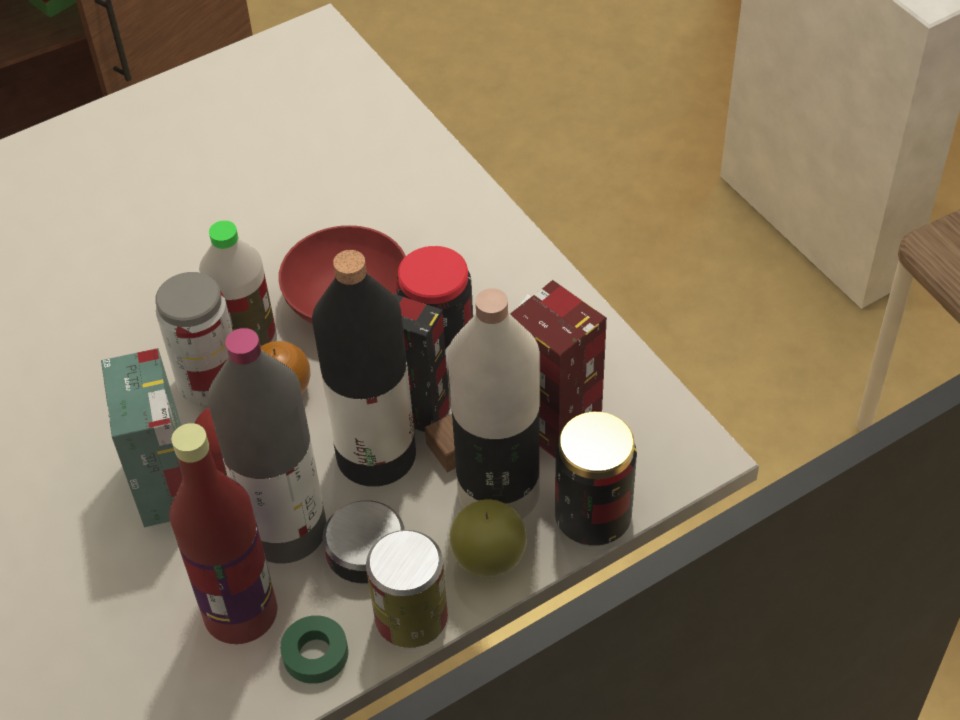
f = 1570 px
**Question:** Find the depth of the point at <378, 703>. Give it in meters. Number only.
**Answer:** 2.45

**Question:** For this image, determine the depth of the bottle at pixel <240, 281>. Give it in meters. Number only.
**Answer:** 1.71

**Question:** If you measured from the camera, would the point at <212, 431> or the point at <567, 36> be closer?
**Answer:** point at <212, 431>

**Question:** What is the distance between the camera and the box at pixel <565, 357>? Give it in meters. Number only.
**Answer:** 1.58

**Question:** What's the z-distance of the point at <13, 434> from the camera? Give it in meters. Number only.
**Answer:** 1.75

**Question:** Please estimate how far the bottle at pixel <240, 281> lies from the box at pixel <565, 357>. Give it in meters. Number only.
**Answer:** 0.38

